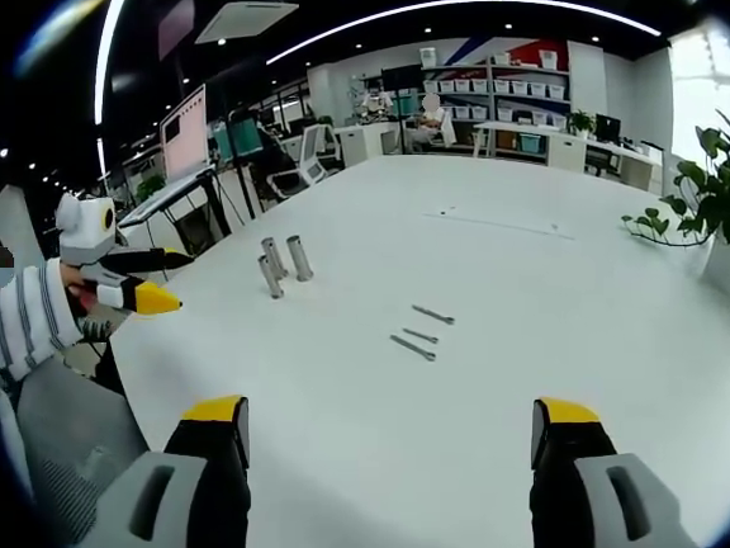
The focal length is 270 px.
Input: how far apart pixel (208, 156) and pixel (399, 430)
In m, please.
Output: ~0.727 m
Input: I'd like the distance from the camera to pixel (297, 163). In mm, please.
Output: ~2170 mm
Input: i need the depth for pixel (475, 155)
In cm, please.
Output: ~267.9 cm
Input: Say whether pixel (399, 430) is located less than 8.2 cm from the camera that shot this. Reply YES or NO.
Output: NO
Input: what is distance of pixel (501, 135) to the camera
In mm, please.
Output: ~4012 mm
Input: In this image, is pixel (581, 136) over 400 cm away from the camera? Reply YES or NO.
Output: NO
